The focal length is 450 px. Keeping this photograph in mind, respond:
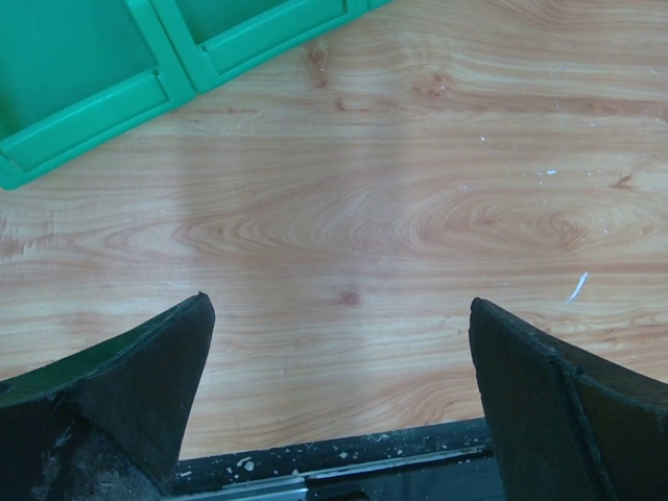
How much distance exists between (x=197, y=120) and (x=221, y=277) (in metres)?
0.11

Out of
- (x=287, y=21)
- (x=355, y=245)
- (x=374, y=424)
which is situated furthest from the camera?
(x=374, y=424)

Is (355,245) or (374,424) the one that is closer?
(355,245)

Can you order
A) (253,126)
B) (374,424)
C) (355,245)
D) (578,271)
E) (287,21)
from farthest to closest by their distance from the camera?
(578,271) > (374,424) > (355,245) > (253,126) > (287,21)

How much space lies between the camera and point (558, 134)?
0.37m

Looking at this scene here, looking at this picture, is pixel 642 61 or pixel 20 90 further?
pixel 642 61

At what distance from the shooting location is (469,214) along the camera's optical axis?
0.36 m

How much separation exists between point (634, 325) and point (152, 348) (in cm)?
45.1

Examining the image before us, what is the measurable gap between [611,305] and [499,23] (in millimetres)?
265

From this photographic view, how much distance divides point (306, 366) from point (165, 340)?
243mm

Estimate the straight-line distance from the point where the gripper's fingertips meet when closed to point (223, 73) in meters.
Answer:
0.18

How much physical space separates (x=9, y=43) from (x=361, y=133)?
0.22 m

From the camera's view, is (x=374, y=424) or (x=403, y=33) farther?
(x=374, y=424)

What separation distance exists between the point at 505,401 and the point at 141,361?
0.09 meters

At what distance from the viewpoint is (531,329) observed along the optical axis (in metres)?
0.11

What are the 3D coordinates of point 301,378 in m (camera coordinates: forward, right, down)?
(0.345, -0.025, 0.098)

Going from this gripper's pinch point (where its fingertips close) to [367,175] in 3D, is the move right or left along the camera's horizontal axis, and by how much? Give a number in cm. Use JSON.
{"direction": "right", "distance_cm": 2.4}

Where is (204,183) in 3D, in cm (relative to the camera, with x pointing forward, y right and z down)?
(30.9, -8.8, -4.6)

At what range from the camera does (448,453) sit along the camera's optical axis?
0.39m

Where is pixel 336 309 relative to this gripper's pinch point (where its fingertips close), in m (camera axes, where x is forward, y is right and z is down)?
(0.195, 0.001, 0.026)

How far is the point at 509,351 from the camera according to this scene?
0.11 metres

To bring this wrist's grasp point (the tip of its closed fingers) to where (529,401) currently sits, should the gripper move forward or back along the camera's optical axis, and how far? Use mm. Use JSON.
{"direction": "back", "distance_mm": 48}

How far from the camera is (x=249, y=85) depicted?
30.7cm

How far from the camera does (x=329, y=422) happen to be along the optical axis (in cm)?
35.6

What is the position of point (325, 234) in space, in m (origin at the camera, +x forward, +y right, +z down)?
(0.333, -0.006, -0.012)

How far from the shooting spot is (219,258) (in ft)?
1.04

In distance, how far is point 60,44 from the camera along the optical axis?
0.28 metres
